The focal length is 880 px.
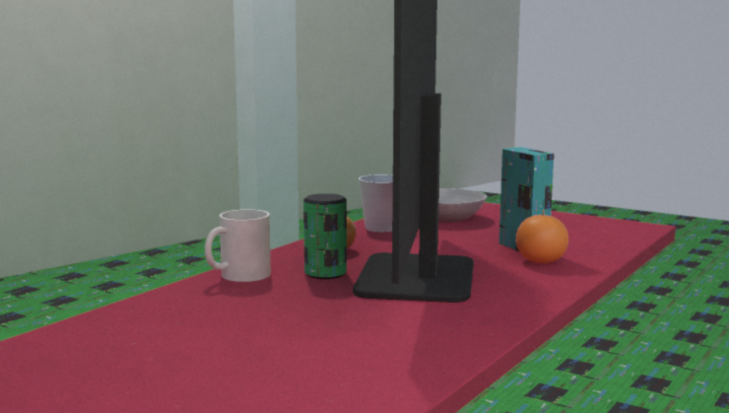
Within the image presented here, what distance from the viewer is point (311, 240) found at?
1.323 metres

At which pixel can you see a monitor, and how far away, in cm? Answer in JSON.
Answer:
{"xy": [416, 167], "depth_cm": 122.5}

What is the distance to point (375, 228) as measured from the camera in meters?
1.631

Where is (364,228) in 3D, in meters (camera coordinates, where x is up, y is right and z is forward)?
(-0.041, -0.001, 1.661)

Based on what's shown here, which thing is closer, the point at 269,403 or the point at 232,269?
the point at 269,403

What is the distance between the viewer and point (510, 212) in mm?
1506

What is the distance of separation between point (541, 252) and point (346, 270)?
1.021 feet

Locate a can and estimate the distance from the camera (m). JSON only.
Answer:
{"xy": [325, 236], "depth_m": 1.316}

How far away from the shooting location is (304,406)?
2.938ft

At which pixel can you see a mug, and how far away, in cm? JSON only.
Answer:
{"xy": [242, 245], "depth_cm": 131.1}

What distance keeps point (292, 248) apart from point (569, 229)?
1.752 feet

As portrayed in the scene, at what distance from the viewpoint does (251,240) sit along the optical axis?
4.303ft

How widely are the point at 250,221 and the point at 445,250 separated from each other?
36.9 cm

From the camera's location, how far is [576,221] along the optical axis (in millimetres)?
1720

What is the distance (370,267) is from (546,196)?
1.083 ft

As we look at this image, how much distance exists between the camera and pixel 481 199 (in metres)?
1.746

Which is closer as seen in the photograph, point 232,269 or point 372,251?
point 232,269

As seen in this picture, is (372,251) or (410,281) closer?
(410,281)

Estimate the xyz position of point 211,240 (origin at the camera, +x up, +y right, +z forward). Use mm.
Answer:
(-50, -227, 1295)

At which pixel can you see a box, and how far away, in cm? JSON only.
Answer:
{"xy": [523, 189], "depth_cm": 146.9}

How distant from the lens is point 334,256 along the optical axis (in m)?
1.326
